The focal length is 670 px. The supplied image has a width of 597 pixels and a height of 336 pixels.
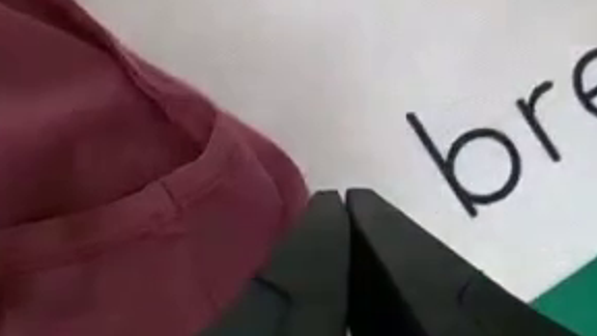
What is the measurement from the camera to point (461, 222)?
0.173 metres

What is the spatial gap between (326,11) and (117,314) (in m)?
0.087

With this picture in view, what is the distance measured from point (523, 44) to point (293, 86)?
0.060 meters

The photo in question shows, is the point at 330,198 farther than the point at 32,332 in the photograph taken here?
No

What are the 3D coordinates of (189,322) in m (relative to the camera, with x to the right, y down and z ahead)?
(-0.025, 0.035, 0.156)

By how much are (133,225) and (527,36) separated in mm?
109

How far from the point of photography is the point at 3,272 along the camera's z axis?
146mm

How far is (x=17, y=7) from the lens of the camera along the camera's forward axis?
0.152 m

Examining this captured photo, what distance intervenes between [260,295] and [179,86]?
0.094m

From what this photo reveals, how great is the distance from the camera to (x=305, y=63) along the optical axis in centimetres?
16.7

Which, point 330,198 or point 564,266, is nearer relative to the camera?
point 330,198

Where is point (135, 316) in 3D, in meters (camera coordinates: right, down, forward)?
(-0.037, 0.033, 0.153)

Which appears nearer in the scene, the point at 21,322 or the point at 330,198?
the point at 330,198

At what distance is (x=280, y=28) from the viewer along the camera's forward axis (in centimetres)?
16.6

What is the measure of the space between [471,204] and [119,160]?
88mm

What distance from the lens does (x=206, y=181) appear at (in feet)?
0.511

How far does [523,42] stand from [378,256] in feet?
0.365

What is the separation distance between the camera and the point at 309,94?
0.549ft

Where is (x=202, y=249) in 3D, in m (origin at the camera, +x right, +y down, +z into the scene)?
(-0.022, 0.019, 0.156)

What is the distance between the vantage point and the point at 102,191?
153 mm

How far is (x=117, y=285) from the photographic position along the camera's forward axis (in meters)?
0.152
